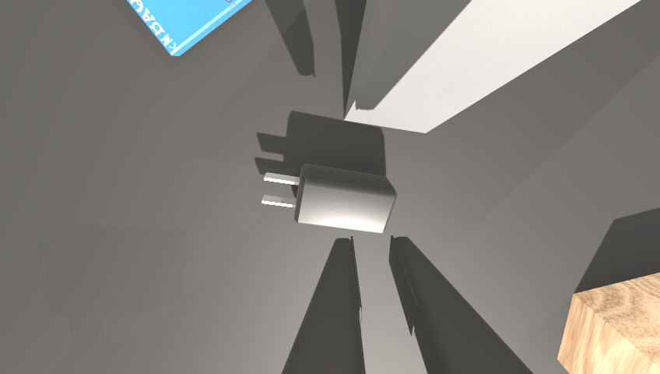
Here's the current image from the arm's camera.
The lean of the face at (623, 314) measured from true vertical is 0°.
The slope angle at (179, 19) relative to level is 0°.
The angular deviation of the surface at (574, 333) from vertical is 0°.
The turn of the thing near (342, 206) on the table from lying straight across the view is 12°.
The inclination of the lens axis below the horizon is 64°.
